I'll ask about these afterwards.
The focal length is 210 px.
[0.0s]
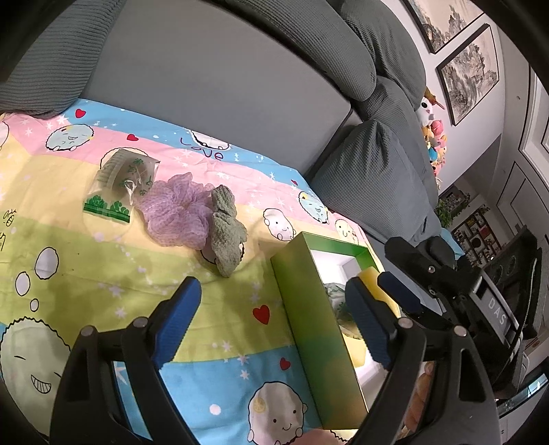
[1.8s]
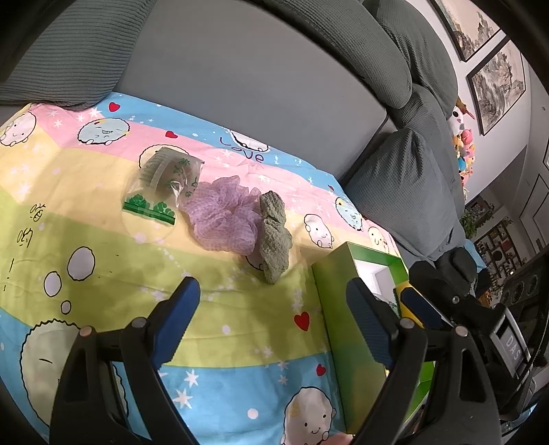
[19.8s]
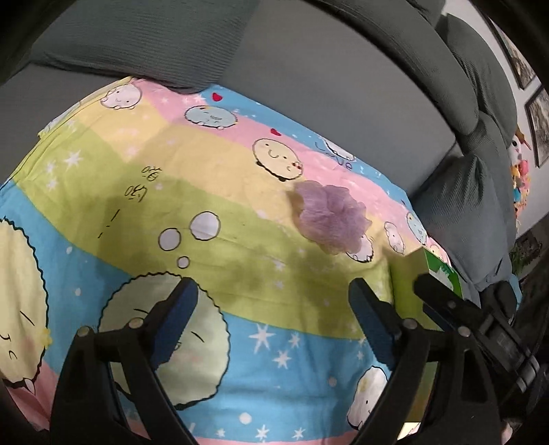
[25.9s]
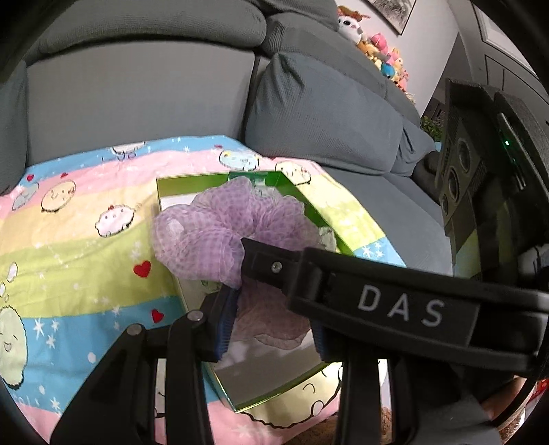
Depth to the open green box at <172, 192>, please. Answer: approximately 10.3 inches
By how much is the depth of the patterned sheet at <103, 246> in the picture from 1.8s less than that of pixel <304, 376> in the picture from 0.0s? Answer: 2.1 inches
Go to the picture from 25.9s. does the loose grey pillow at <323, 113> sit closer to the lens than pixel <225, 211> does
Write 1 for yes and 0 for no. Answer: 0
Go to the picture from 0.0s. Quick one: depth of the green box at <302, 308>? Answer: approximately 9.5 inches
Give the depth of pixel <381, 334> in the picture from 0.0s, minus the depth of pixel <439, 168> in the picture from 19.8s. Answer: -18.7 inches
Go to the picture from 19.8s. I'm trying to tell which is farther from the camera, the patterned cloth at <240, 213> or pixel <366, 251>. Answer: pixel <366, 251>
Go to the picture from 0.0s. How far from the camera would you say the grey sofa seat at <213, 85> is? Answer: approximately 15.5 inches
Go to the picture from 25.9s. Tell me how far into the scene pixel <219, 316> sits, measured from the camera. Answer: approximately 3.0 inches
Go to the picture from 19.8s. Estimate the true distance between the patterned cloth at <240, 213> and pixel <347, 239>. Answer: approximately 5.4 inches
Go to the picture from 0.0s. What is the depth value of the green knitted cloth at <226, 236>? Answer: approximately 8.6 inches
